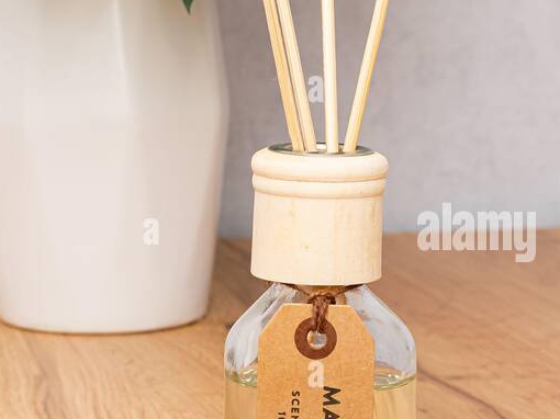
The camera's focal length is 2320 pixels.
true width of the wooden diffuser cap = 39 mm.
